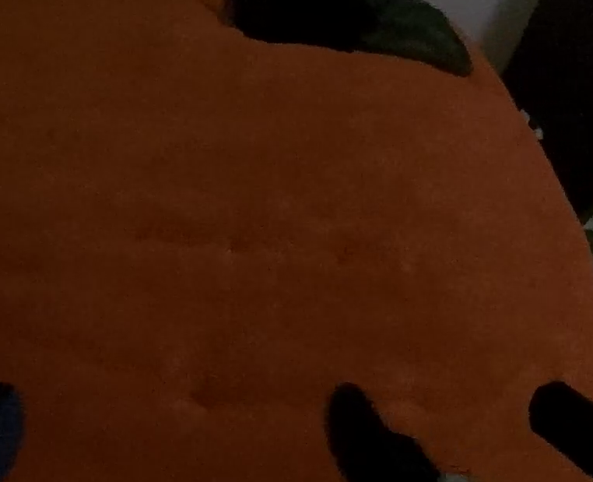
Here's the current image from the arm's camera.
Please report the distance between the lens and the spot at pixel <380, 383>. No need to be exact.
In camera coordinates, the spot at pixel <380, 383> has a depth of 46 cm.
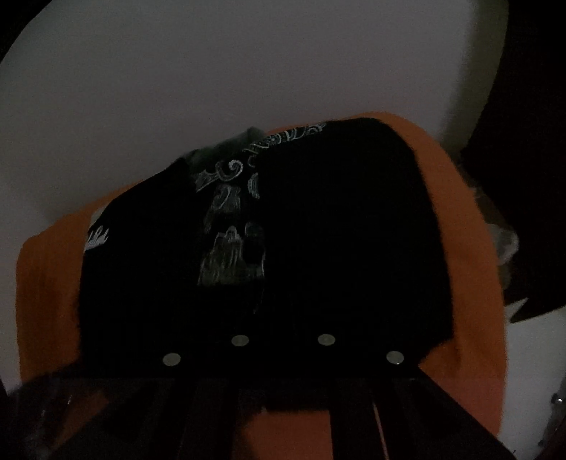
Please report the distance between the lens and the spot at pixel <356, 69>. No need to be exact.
In camera coordinates, the spot at pixel <356, 69> has a depth of 35 cm.
